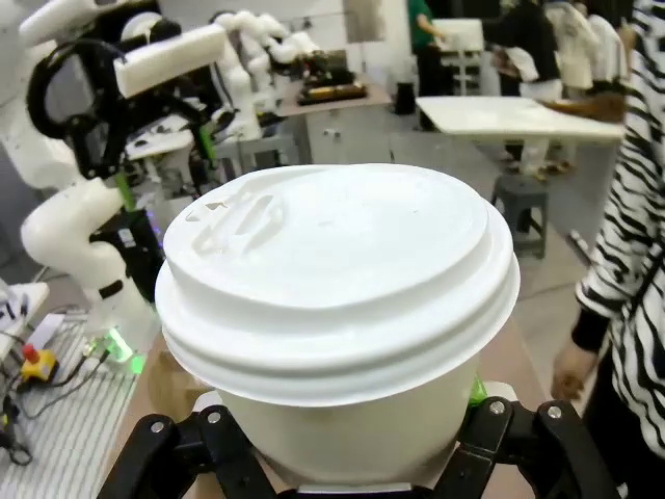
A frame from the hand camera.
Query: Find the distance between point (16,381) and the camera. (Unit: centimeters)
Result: Somewhere near 68.3 centimeters.
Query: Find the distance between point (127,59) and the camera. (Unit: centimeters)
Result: 18.0 centimeters from the camera.
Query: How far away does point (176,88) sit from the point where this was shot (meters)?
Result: I'd estimate 0.297 meters.
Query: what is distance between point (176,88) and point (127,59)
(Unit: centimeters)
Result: The distance is about 12.3 centimeters.
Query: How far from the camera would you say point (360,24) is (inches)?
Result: 210.1 inches, roughly.
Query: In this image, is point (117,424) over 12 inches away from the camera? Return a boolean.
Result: True
